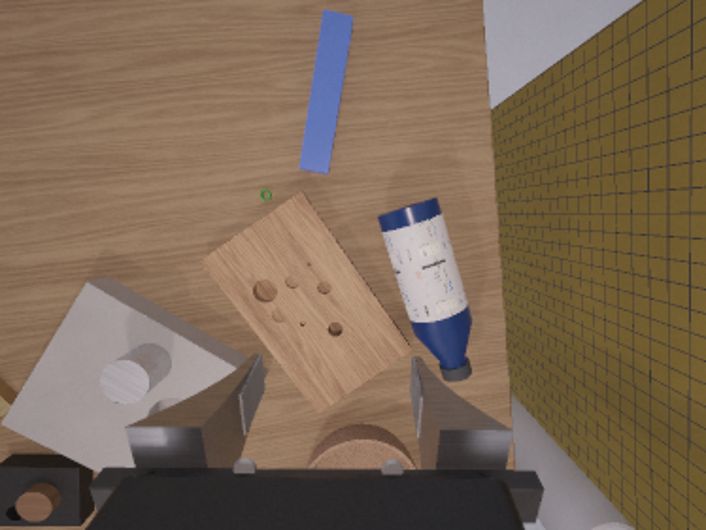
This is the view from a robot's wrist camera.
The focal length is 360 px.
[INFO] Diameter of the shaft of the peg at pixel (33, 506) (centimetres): 3.2
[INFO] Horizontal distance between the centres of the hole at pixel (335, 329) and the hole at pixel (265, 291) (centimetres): 7.7
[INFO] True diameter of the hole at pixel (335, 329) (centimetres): 1.5
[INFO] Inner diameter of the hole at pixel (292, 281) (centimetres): 1.3
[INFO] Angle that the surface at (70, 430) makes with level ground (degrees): 0
